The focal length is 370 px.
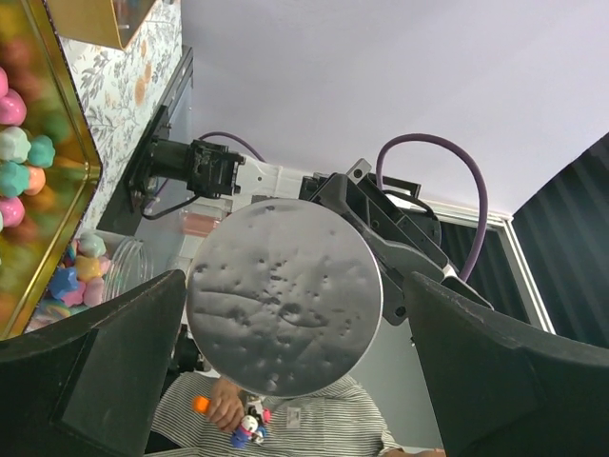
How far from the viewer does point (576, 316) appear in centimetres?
211.3

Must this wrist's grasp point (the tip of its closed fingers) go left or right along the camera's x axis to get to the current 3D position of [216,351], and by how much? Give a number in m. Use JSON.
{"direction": "left", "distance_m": 0.032}

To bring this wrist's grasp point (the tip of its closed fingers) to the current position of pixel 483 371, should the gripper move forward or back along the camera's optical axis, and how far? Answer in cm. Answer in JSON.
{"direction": "back", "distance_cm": 6.4}

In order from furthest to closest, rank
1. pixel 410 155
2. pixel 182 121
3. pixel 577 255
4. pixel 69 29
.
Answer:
1. pixel 577 255
2. pixel 410 155
3. pixel 182 121
4. pixel 69 29

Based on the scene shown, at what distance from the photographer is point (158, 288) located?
0.121m

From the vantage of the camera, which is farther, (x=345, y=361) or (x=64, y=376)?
(x=345, y=361)

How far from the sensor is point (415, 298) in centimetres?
13.4

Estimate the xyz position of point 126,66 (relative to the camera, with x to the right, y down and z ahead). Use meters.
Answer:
(-0.208, -0.202, 0.451)

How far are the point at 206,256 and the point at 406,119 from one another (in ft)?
2.608

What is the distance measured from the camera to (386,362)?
2.820 meters

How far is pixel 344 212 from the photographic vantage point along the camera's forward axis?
0.179m

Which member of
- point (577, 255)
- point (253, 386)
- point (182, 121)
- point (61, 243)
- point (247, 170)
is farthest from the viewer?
point (577, 255)

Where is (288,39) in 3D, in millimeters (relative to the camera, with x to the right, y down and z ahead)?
(-16, -375, 723)

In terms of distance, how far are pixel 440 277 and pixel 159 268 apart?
0.707m

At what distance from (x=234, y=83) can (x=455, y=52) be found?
1.486 ft

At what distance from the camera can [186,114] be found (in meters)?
0.833

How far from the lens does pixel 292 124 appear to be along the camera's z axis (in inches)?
34.67

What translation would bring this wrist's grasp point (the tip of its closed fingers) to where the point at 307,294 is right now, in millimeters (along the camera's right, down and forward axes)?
(6, 7, 3)

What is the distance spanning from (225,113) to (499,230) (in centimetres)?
85.6

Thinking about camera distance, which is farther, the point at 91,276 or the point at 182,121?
the point at 182,121

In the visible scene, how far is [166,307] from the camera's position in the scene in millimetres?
129

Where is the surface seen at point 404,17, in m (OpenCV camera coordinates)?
(0.198, -0.393, 0.678)

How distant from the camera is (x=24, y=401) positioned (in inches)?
2.46

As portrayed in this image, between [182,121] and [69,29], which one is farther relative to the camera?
[182,121]

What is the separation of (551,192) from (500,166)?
1.852 m

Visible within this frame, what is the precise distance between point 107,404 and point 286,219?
0.310 ft

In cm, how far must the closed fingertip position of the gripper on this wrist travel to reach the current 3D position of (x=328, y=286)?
1.5
